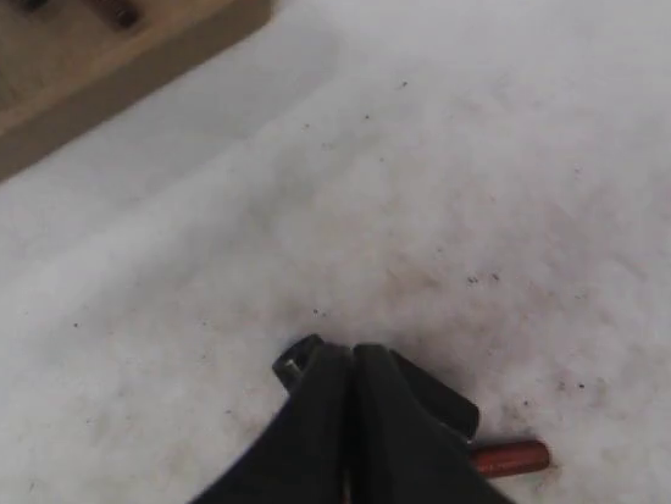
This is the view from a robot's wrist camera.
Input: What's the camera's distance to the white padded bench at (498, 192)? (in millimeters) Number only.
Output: 213
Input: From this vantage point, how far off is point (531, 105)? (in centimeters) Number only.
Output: 22
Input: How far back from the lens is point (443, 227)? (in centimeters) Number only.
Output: 21
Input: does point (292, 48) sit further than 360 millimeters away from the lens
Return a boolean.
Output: False
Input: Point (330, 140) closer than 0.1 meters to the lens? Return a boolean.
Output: False
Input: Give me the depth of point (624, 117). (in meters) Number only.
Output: 0.22
